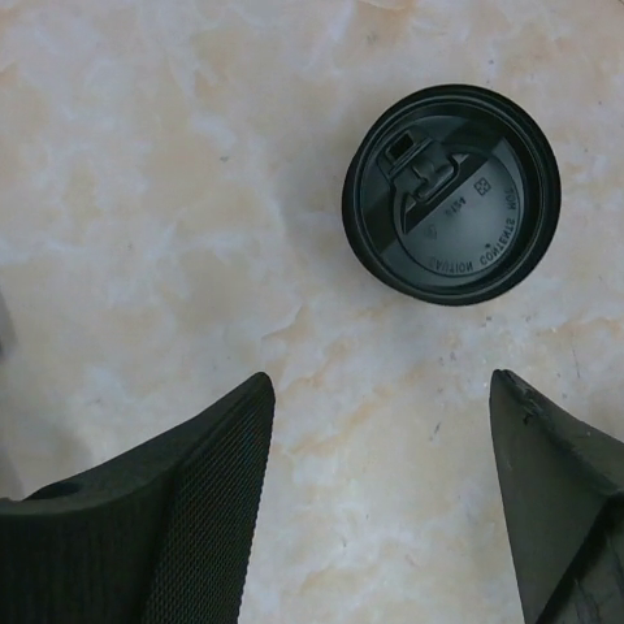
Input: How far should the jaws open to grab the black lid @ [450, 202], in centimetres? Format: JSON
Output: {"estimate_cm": 9.1}
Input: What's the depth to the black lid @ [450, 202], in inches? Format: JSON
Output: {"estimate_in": 9.8}
